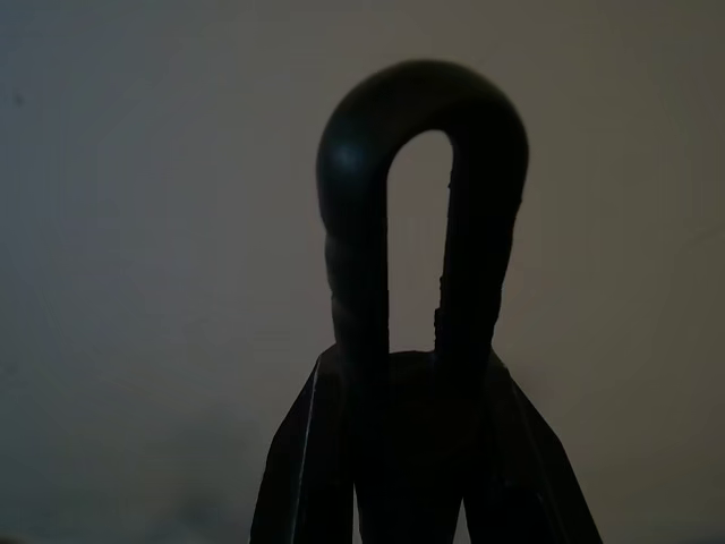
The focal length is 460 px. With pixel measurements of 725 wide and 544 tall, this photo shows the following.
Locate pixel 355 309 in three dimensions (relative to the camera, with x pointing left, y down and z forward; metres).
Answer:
(0.001, 0.006, 0.063)

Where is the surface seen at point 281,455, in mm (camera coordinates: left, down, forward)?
(12, 28, 69)

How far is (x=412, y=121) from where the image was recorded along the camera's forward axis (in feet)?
0.172

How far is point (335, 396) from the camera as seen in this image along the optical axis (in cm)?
7.4

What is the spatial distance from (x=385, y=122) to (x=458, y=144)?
0.011 metres

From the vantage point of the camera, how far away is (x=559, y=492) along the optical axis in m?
0.063

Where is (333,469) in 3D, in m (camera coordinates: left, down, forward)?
(0.004, 0.028, 0.064)

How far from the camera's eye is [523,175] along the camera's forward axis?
0.061 meters

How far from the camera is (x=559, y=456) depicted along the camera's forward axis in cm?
6.8

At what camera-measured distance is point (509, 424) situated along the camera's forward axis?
7.0 centimetres

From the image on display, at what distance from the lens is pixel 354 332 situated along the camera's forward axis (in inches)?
2.57

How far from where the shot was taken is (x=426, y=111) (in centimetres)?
5.3

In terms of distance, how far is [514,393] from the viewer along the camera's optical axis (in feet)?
0.249

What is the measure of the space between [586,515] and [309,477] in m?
0.038
